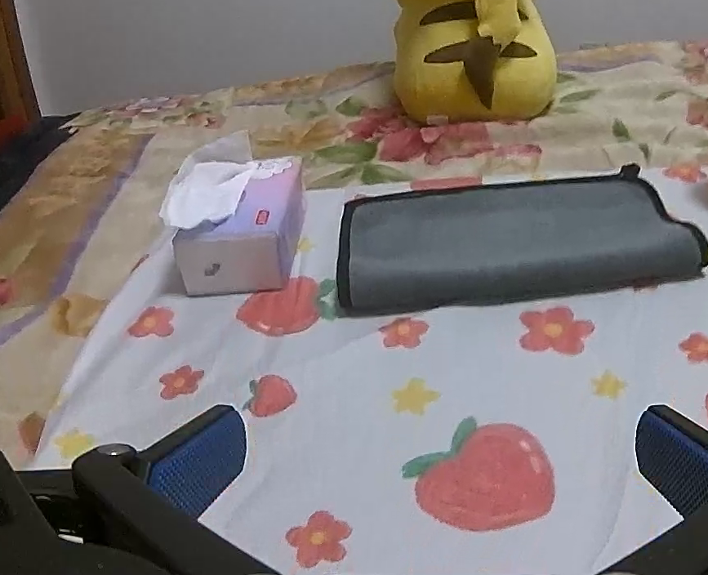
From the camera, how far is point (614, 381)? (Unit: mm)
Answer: 360mm
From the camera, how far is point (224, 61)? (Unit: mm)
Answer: 1752mm
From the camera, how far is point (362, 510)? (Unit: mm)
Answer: 310mm
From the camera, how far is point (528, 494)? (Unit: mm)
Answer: 301mm
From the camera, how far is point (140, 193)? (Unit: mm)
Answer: 736mm
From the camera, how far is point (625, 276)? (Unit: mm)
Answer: 435mm
